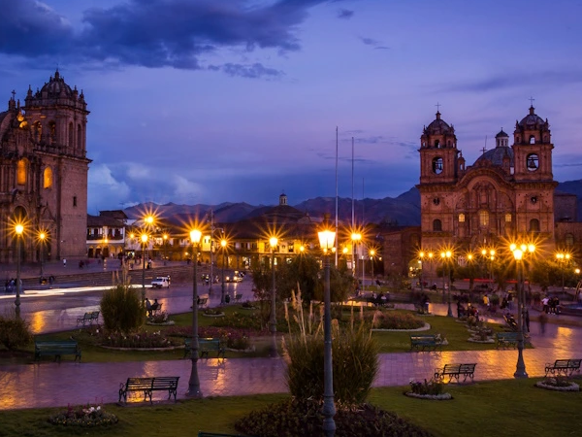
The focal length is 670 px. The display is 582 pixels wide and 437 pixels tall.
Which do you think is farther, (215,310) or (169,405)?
(215,310)

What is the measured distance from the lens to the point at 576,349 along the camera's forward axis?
1105 inches

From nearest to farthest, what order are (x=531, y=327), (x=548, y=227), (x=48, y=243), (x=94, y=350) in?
(x=94, y=350)
(x=531, y=327)
(x=48, y=243)
(x=548, y=227)

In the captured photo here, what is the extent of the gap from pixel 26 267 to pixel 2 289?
1480cm

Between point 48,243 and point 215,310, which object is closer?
point 215,310

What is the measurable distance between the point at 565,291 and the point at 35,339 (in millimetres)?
45403

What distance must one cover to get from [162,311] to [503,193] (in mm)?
54817

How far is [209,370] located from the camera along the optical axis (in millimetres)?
20525

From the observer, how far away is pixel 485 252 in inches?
2728

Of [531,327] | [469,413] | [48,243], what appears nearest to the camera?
[469,413]

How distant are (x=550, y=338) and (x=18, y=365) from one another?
76.7 ft

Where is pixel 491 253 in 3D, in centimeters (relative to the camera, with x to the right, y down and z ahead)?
(1854, 333, 6394)

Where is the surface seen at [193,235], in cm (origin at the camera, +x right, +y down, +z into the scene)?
(-276, 48, 1871)

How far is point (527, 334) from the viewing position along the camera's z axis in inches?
1210

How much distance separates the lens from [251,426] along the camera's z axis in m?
13.4

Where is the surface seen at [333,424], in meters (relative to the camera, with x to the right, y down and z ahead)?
(0.64, 3.18, 10.33)

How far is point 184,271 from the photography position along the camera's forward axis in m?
68.1

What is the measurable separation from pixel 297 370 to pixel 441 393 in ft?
18.1

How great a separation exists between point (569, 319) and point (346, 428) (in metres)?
29.3

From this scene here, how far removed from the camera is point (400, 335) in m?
31.1

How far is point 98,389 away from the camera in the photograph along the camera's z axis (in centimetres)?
1664

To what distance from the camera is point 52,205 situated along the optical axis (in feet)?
216

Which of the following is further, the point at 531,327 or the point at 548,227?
the point at 548,227
